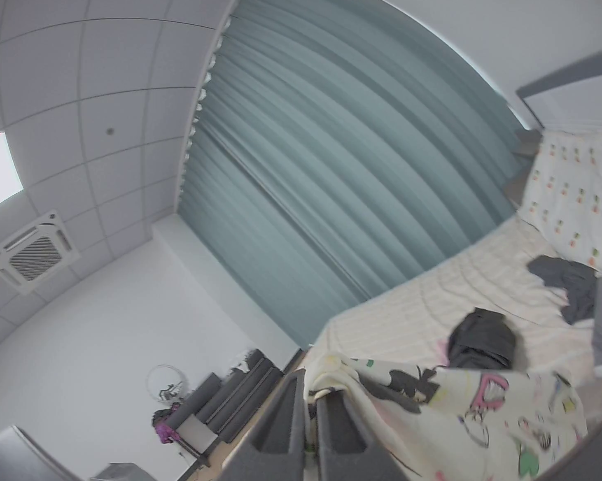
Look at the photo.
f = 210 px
Relative to the camera, the spot at pixel 204,266 sits at a depth of 2.9 m.
The depth of the spot at pixel 289,286 is 2.4 m.
The camera is separated from the spot at pixel 284,253 by 2.2 m.
As far as I can tell, the spot at pixel 178,293 is 2.8 m from the camera.
The depth of the spot at pixel 199,180 is 2.5 m.
The estimated depth of the spot at pixel 166,196 from the camera is 2.7 m.
Measured from the camera, the spot at pixel 119,298 is 2.4 m away.
